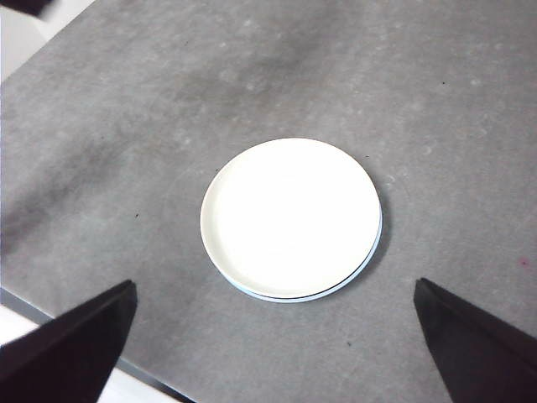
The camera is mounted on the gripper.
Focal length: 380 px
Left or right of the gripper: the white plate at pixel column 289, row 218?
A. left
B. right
B

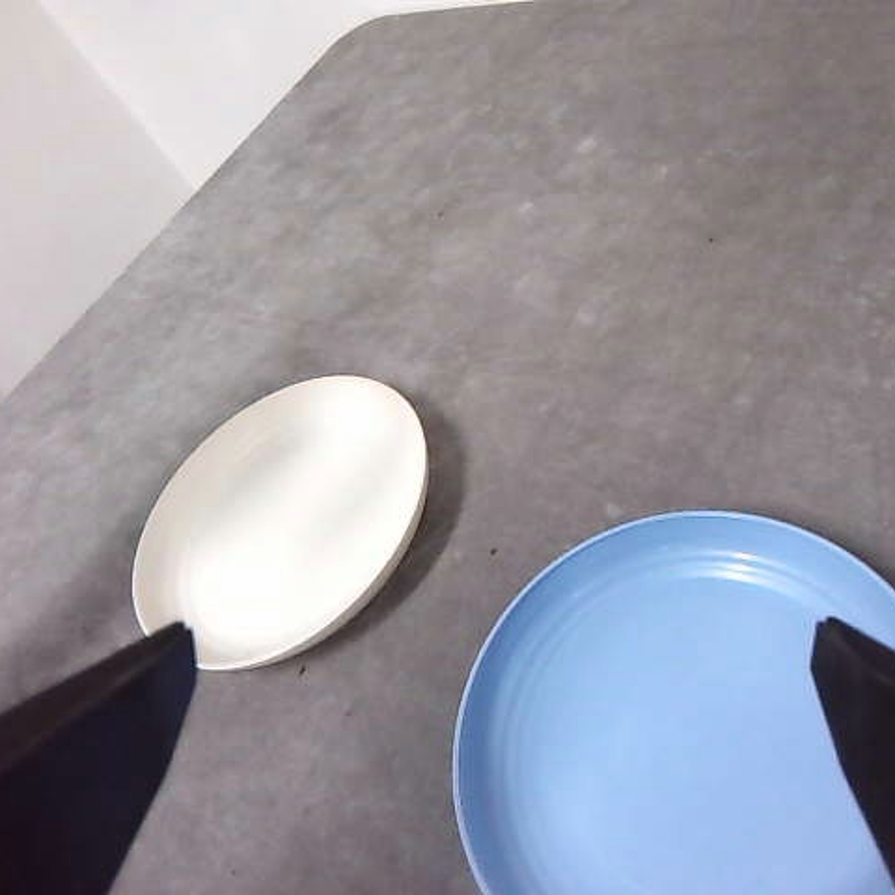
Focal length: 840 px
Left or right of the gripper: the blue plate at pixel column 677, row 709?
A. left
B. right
B

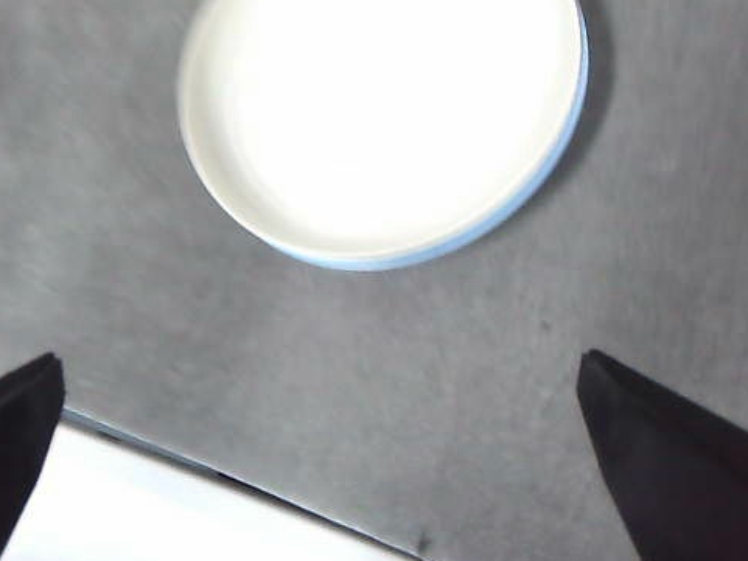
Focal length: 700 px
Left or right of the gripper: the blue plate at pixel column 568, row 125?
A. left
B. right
B

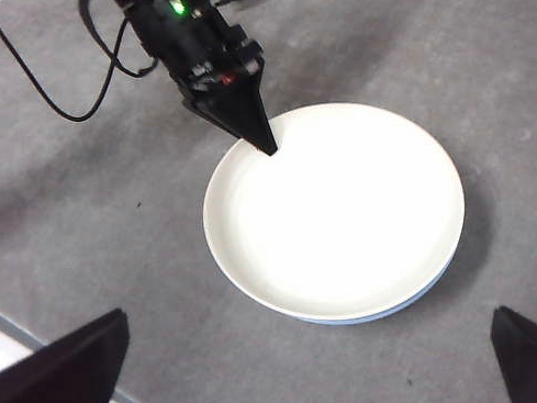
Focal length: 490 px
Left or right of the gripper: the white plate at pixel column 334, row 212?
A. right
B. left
A

